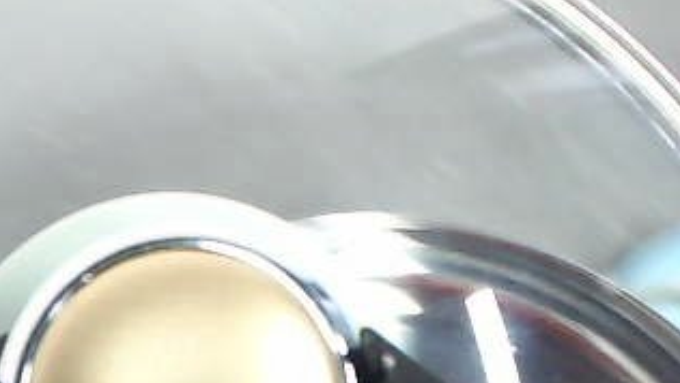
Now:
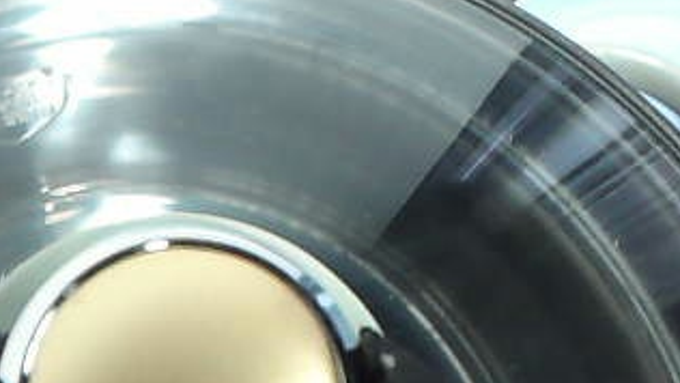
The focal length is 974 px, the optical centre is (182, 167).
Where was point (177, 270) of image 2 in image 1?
moved
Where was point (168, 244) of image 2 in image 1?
moved
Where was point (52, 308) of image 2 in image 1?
moved
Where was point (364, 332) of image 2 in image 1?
on the gripper
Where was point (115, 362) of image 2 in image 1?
moved
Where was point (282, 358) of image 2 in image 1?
moved
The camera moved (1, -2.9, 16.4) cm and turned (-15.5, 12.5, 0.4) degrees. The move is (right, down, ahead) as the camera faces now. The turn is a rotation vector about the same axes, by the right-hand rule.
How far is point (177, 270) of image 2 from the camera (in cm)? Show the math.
In image 1: it moved, so can't triangulate
Depth ≈ 12.2 cm
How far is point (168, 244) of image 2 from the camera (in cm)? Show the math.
In image 1: it moved, so can't triangulate
Depth ≈ 12.6 cm
